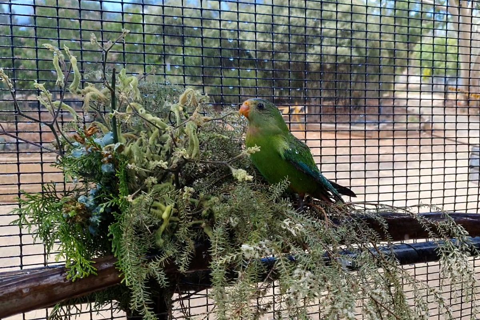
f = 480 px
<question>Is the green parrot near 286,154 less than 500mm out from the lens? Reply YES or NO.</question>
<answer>NO</answer>
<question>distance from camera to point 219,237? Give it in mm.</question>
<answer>roughly 482mm</answer>
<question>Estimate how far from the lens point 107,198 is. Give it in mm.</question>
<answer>roughly 489mm</answer>
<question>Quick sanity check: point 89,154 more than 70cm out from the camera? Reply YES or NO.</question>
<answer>NO</answer>
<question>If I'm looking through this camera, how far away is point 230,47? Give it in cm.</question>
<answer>roughly 79.4cm</answer>
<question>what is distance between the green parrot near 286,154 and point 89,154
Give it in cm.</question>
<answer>roughly 24.6cm</answer>
